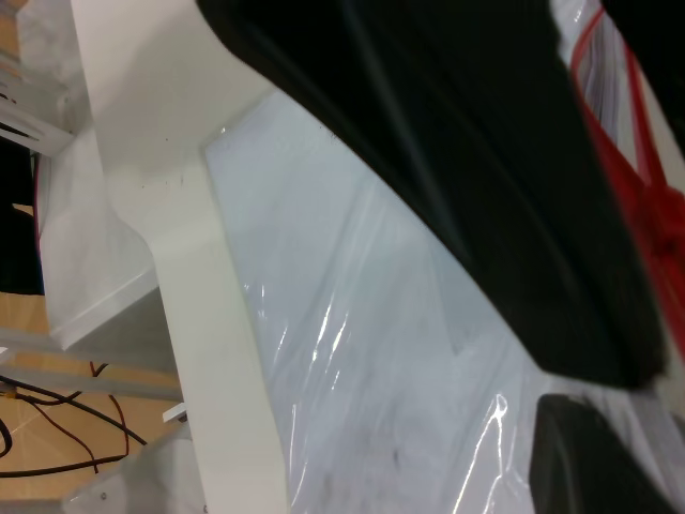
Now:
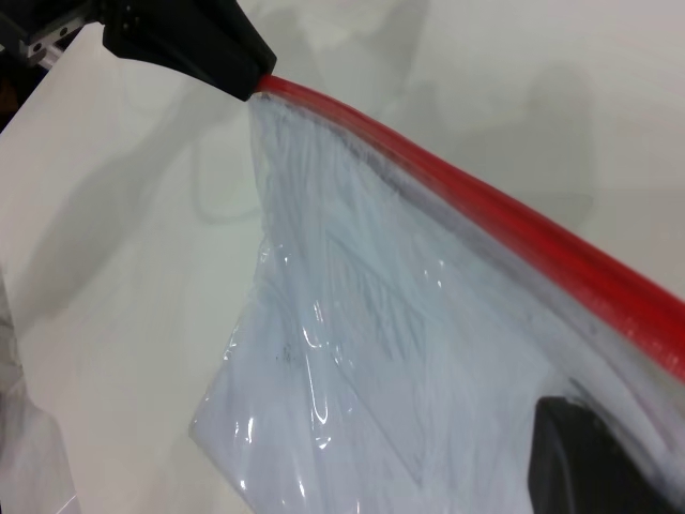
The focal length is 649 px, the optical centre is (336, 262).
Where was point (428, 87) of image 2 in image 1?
out of view
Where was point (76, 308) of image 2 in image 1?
[183, 111]
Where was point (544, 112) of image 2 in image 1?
out of view
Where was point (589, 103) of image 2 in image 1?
out of view
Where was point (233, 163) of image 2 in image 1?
out of view
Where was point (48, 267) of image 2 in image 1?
[145, 44]
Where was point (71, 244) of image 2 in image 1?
[178, 19]
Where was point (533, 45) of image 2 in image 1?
out of view
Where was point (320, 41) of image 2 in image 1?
out of view
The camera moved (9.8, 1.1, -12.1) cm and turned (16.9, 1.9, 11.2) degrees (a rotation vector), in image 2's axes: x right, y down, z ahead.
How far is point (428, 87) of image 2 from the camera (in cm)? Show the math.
Match in image 1: out of view, so can't triangulate
Depth ≈ 38.7 cm
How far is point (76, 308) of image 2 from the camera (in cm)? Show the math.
Match in image 1: (183, 111)
Lens distortion: small
Corrected for the turn = (183, 111) rotated by (-16.9, -1.9, -11.2) degrees = (155, 338)
Disparity in x = 155 - 76 = 79 px
Pixels from centre = 155 - 336 = -181 px
Depth = (focal length * move right - pixels from centre * move ahead) / disparity = (649 * 9.8 - (-181) * (-12.1)) / 79 = (6360.2 - 2190.1) / 79 = 4170.1 / 79 = 52.8 cm
